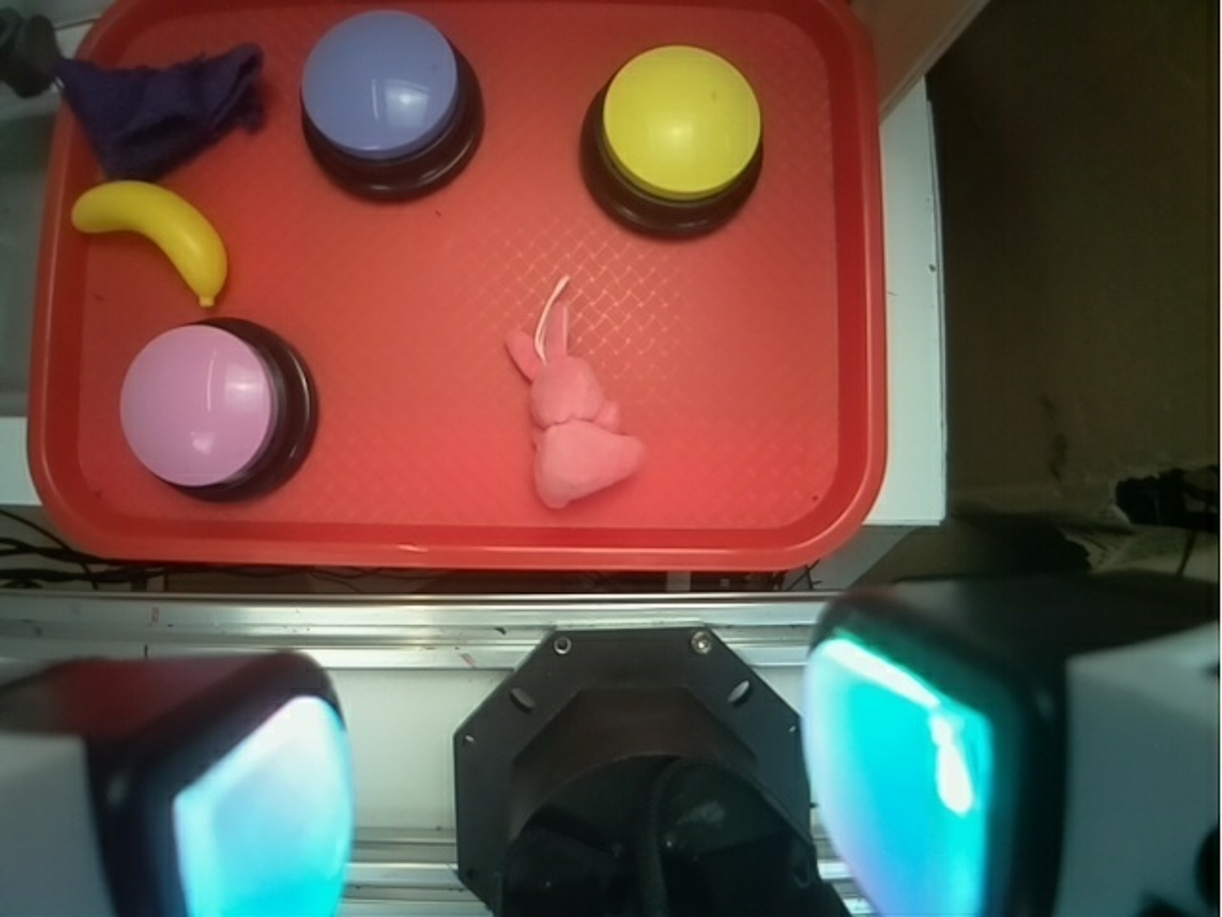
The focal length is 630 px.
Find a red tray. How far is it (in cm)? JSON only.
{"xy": [736, 339], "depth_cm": 29.7}
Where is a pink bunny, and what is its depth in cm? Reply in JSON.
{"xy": [583, 453], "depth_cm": 26.1}
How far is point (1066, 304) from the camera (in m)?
0.28
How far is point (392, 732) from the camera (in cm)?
27.9
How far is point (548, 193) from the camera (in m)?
0.29
